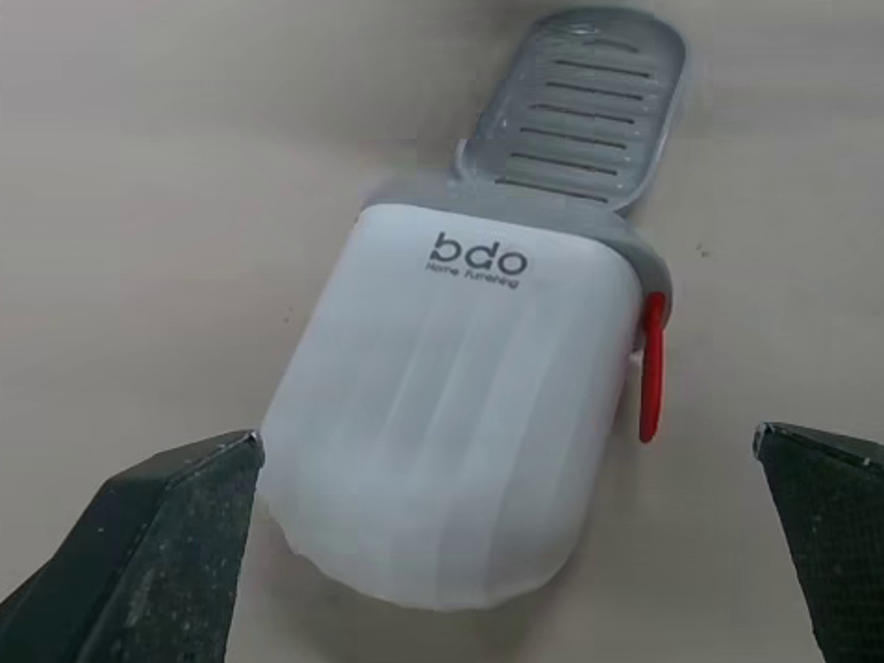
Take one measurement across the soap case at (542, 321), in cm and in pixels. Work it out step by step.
True span ≈ 7.1 cm
Opposite edges: (352, 232), (662, 378)
Span in pixels = √((662 - 352)² + (378 - 232)²) = 343 px
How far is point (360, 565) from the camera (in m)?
0.12
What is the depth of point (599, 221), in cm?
14.5
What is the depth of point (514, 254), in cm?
13.8
